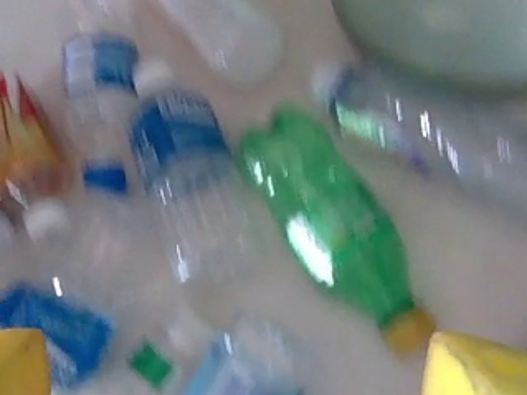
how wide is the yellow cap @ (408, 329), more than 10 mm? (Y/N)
Y

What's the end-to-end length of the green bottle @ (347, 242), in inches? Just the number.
6.1

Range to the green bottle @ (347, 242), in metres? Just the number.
0.362

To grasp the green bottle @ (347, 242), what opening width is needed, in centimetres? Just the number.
5.5

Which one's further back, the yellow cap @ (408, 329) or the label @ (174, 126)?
label

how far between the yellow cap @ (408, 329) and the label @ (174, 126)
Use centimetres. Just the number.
18.5

